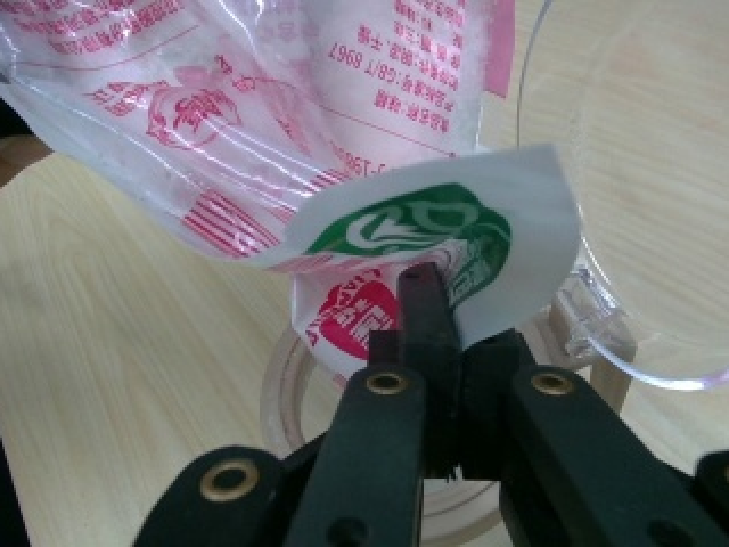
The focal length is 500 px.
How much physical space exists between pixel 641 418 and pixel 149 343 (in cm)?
24.8

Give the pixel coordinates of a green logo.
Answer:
(427, 229)

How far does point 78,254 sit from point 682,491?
0.368 m

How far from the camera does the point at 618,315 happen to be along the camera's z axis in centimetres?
11.3

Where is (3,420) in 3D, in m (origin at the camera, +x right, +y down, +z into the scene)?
(-0.189, 0.077, 0.271)

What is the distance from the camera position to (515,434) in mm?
70

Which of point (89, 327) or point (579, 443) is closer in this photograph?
point (579, 443)

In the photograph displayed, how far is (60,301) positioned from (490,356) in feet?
1.038

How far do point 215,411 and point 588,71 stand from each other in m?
0.215

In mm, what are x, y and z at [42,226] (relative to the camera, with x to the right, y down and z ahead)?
(-230, -34, 368)

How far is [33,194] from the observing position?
396mm

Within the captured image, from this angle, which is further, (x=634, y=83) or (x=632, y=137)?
(x=634, y=83)

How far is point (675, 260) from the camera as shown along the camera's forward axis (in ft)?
0.781

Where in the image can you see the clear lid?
(700, 181)

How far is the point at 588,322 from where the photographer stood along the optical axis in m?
0.116

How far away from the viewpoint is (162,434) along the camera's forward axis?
244mm

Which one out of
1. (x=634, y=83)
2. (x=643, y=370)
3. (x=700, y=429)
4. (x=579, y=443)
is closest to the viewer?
(x=579, y=443)

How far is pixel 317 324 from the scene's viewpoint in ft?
0.416

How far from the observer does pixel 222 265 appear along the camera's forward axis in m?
0.305
